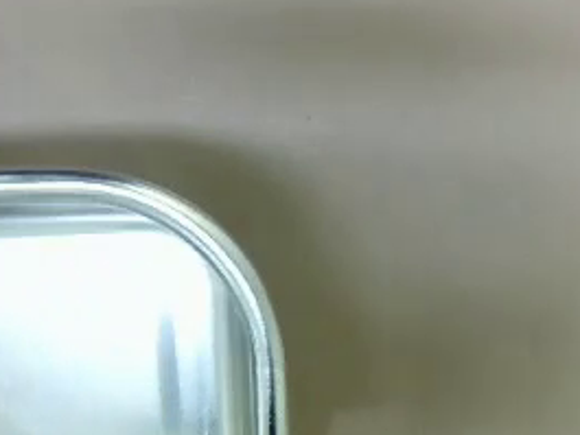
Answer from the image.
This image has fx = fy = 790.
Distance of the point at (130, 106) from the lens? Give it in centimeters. I'd say 16.0 centimeters.
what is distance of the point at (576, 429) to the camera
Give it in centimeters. It's roughly 16.8 centimeters from the lens.
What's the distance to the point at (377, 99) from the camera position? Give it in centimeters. About 16.0 centimeters from the camera.
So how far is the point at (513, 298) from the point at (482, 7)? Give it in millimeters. Close to 61 millimeters.
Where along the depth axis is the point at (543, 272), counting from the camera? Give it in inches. It's 6.4 inches away.
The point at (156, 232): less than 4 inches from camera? No.
